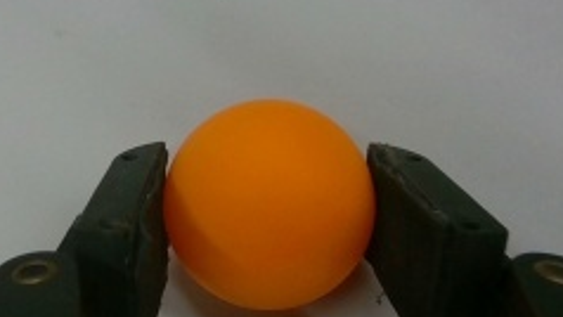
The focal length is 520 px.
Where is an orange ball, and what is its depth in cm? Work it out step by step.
Location: (268, 206)
Endpoints: (195, 130), (342, 277)
Apparent size = √((342 − 195)² + (277 − 130)²) = 208 px
Actual size ≈ 3.5 cm
Depth = focal length × actual size ÷ apparent size = 520 × 3.5 ÷ 208 = 8.8 cm
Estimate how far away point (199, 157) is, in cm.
8.5
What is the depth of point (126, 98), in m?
0.132
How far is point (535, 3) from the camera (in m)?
0.139
